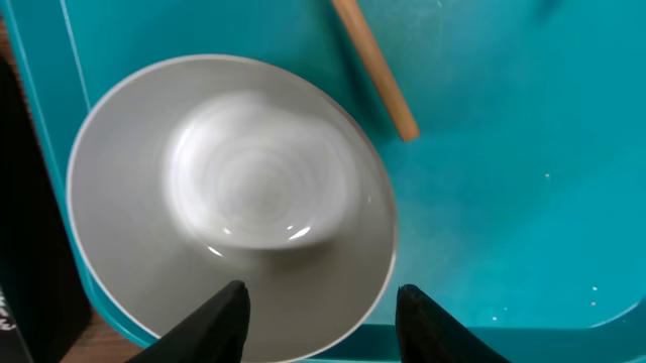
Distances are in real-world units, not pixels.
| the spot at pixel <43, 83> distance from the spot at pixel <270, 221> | 4.6 in. |
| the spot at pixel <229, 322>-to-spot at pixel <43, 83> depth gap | 2.6 in. |
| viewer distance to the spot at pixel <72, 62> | 5.8 in. |
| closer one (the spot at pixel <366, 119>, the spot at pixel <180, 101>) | The spot at pixel <180, 101>. |
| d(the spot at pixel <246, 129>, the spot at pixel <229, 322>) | 3.4 in. |
